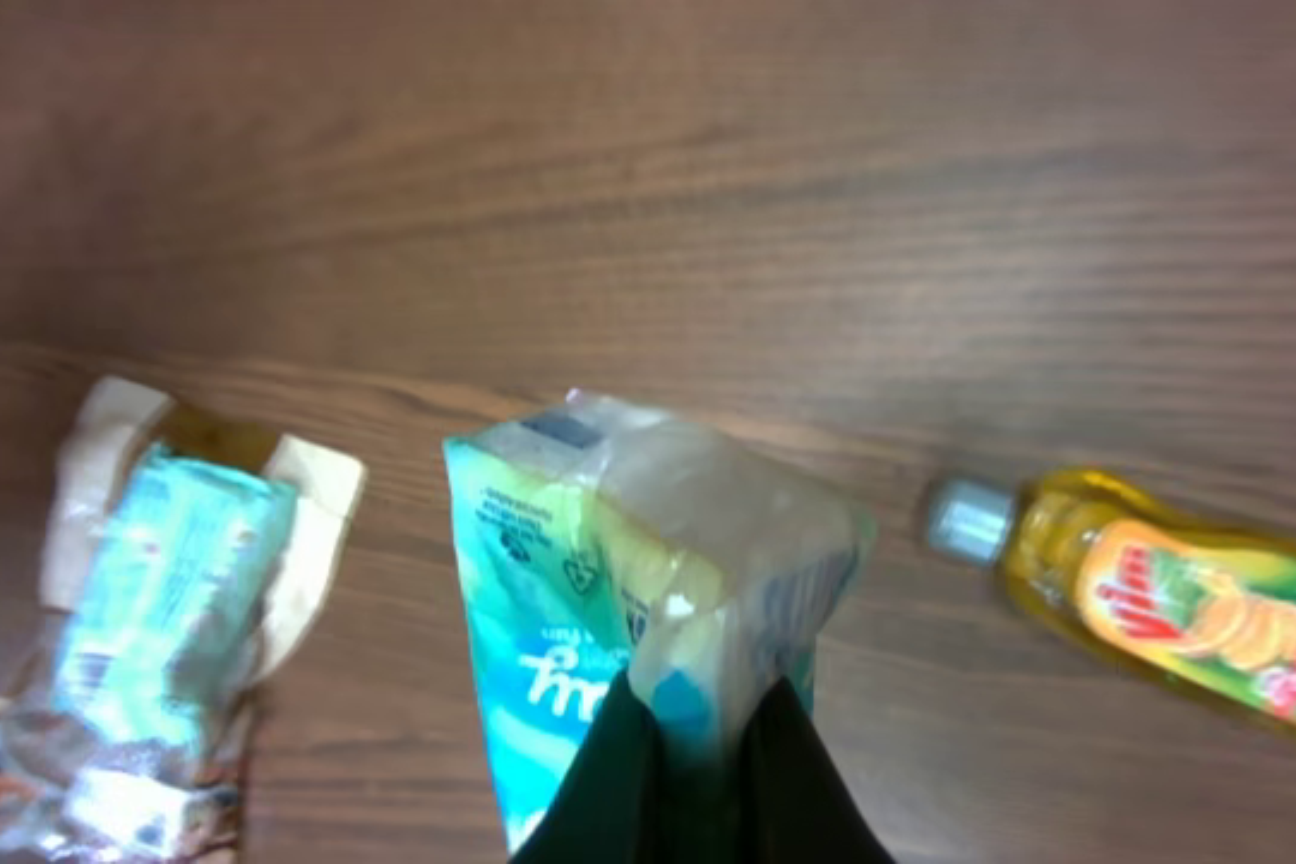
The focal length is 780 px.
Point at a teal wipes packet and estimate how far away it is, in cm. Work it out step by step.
Position in the image: (152, 658)
Endpoints: (130, 739), (211, 463)
Size in pixels = sqrt((211 - 130)^2 + (739 - 463)^2) = 288 px
Real size: about 12.1 cm
Depth = focal length * real size / size in pixels = 780 * 12.1 / 288 = 32.8 cm
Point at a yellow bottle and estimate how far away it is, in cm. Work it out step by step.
Position in the image: (1246, 615)
Endpoints: (1161, 682), (1214, 525)
Size in pixels = sqrt((1214 - 1161)^2 + (682 - 525)^2) = 166 px
Real size: about 5.5 cm
Depth = focal length * real size / size in pixels = 780 * 5.5 / 166 = 25.8 cm
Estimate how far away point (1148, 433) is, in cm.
29.1
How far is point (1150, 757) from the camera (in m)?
0.288
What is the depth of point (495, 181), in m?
0.350
